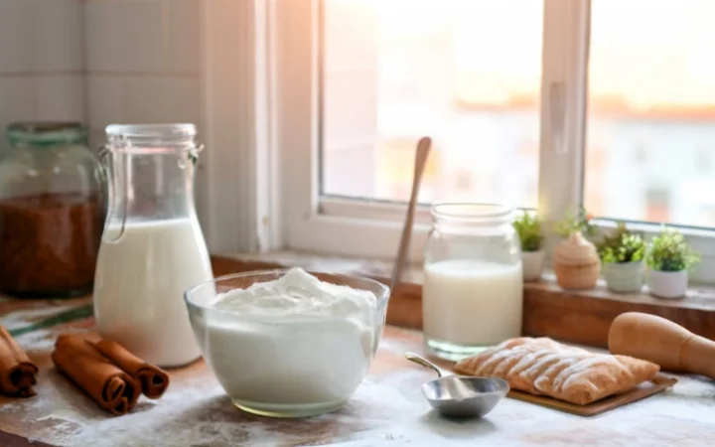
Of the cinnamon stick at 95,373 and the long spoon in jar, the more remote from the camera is the long spoon in jar.
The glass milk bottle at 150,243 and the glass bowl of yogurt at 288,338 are eighteen centimetres apart.
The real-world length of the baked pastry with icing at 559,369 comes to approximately fourteen centimetres.
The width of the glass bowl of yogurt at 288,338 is thirteen centimetres.
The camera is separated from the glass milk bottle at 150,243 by one hundred nineteen centimetres.
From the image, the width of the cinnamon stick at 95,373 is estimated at three centimetres.
